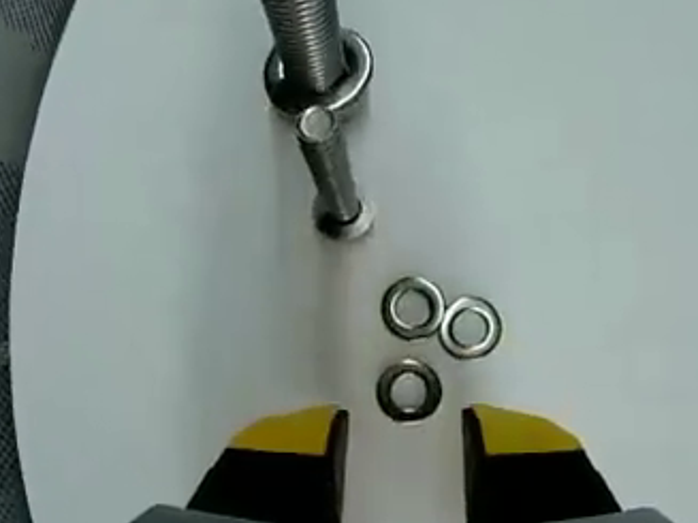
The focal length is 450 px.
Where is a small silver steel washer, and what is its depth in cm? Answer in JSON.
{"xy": [474, 308], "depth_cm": 13.6}
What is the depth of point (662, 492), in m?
0.115
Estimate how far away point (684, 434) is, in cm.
12.1
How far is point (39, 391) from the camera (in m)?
0.123
